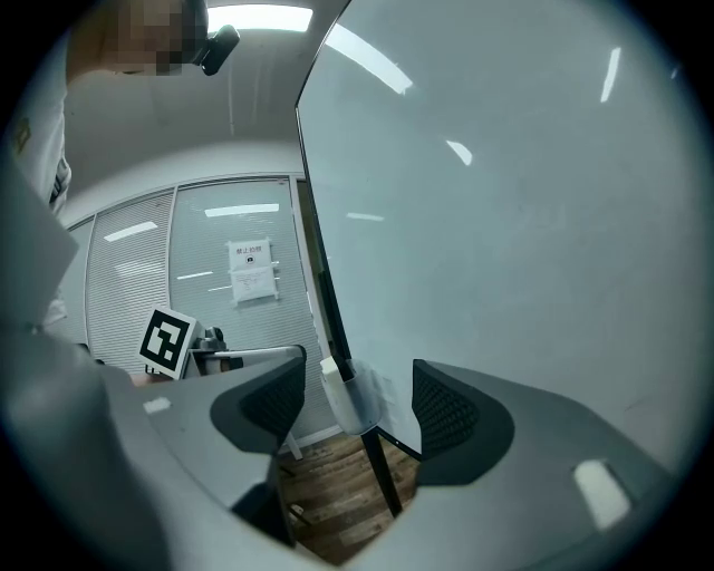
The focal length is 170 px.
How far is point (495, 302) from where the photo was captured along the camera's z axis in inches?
3.83

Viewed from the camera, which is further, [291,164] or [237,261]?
[291,164]

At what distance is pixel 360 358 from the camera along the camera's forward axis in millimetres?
263

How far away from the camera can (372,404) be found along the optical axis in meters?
0.215

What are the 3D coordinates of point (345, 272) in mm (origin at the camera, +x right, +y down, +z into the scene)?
(-20, -15, 261)

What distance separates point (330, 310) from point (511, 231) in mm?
291

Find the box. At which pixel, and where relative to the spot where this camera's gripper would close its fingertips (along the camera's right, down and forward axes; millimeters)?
[350, 398], offset (-3, 109, 101)

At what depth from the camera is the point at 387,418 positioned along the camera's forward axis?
0.225 m

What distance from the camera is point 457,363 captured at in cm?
12.6

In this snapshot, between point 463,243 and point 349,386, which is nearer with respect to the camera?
point 463,243

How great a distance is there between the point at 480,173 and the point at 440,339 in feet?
0.450

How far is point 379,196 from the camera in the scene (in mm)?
173

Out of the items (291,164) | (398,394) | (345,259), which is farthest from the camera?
(291,164)

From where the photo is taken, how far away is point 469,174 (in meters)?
0.095

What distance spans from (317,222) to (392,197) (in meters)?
0.203

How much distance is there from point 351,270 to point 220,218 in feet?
4.746

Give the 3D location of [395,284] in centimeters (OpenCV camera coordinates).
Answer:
(4.0, 0.3, 17.8)

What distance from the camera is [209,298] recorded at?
95.4cm
